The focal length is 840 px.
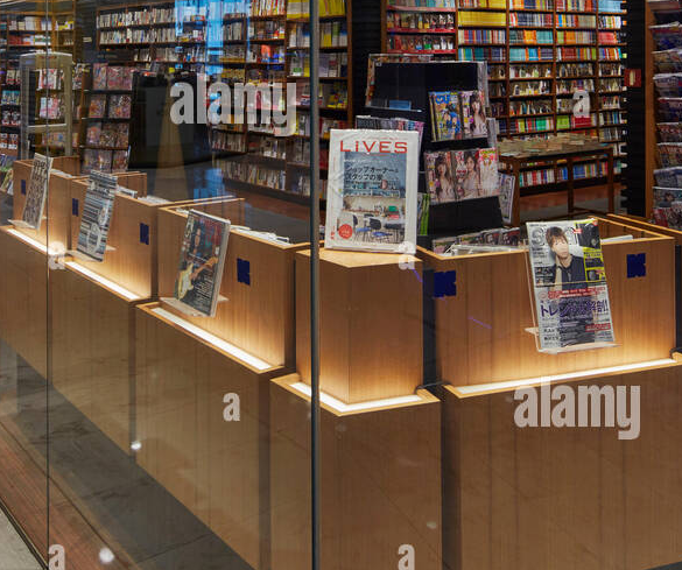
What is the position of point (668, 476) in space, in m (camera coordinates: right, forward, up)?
(0.89, 2.58, -0.51)

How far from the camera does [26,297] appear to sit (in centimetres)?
312

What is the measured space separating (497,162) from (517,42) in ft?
1.54

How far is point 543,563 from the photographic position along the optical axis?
251 centimetres

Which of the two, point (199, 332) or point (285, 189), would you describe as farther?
point (199, 332)

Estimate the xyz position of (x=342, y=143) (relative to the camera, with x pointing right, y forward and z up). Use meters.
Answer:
(0.00, 2.40, 0.41)

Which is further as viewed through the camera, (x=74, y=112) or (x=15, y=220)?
(x=15, y=220)

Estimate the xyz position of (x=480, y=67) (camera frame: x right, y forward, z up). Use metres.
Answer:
(0.62, 3.76, 0.98)

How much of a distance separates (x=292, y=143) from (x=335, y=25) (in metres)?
0.85

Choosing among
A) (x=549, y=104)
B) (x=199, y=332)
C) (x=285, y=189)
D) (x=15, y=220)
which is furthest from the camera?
(x=15, y=220)

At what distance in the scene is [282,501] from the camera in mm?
1942

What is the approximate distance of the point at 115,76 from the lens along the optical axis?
2.24 metres

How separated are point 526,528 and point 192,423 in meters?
0.96

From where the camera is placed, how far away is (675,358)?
8.53ft

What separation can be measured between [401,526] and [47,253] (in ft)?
4.97

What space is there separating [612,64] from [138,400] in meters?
1.80

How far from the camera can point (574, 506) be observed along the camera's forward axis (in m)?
2.51

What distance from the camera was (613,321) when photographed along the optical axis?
101 inches

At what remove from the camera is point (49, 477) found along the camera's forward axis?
2894 mm

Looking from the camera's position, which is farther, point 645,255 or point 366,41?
point 366,41

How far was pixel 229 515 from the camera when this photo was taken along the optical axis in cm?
210

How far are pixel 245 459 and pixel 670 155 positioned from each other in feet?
5.47

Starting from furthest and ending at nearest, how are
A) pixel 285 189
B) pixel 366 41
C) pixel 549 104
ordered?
pixel 366 41, pixel 549 104, pixel 285 189
